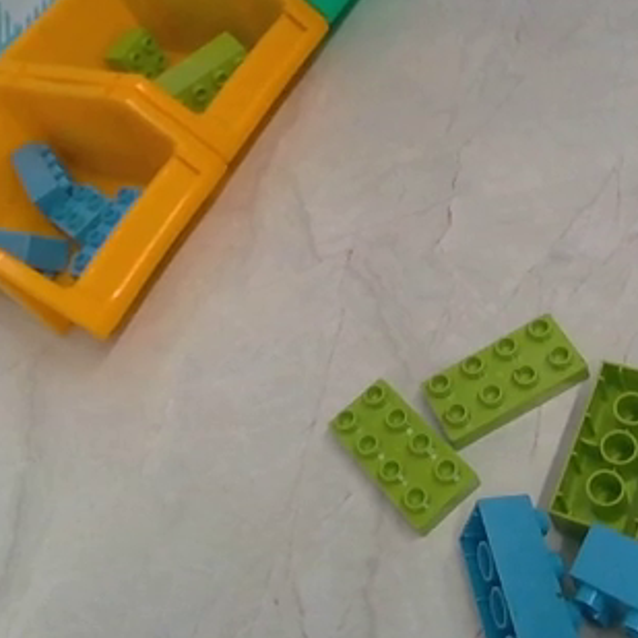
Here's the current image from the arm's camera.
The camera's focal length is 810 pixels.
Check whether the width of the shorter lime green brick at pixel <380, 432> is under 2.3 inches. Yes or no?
yes
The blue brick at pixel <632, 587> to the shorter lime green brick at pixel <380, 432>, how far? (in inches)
4.7
